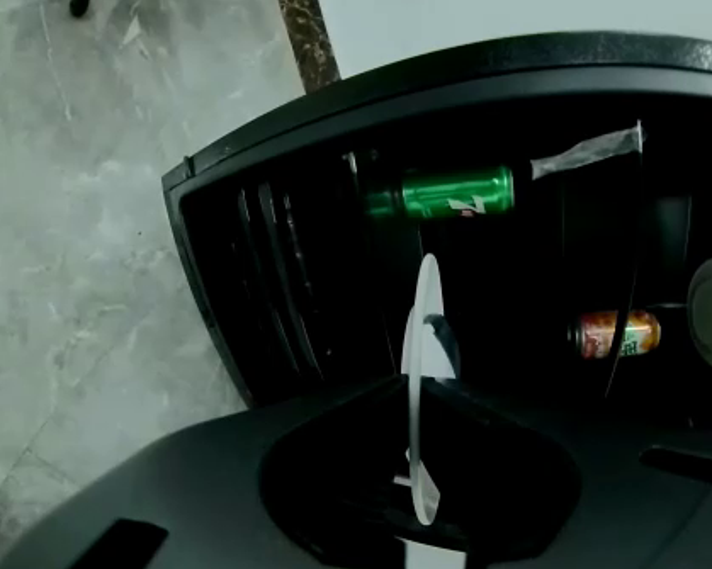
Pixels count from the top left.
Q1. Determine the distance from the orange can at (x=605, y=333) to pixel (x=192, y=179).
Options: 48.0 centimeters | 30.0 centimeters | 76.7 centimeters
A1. 48.0 centimeters

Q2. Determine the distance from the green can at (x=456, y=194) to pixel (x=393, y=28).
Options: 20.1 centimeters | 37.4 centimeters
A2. 37.4 centimeters

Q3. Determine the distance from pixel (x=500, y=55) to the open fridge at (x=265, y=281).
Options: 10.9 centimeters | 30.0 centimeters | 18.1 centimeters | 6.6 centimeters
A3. 30.0 centimeters

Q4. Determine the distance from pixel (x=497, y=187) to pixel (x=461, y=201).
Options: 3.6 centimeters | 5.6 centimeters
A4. 3.6 centimeters

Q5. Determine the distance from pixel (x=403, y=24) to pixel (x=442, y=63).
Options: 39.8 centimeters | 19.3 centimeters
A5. 39.8 centimeters

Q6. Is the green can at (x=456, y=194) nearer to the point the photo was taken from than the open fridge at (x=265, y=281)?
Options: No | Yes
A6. Yes

